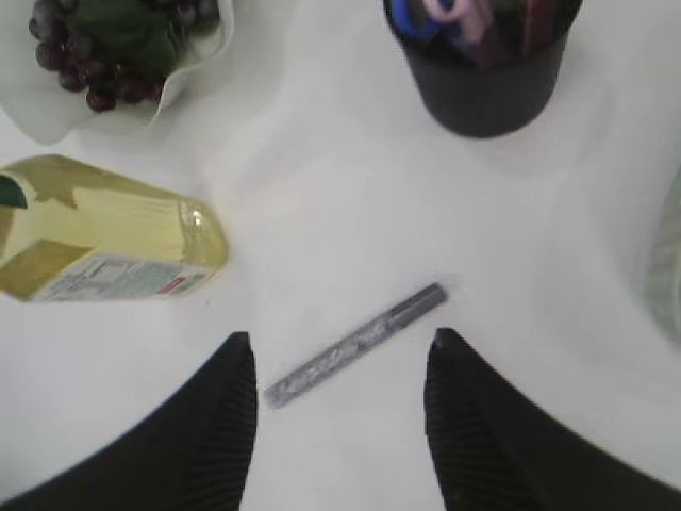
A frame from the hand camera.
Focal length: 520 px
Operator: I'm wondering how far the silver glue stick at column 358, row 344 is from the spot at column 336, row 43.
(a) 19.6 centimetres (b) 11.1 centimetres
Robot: a
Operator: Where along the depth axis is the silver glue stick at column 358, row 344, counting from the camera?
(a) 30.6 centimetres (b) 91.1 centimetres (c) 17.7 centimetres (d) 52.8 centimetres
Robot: a
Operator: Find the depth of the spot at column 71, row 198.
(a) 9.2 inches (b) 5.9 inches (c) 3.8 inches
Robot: a
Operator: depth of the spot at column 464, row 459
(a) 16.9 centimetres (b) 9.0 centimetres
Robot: b
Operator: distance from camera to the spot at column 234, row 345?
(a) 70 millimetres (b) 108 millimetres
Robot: b
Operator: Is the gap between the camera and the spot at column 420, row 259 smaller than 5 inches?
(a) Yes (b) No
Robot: b
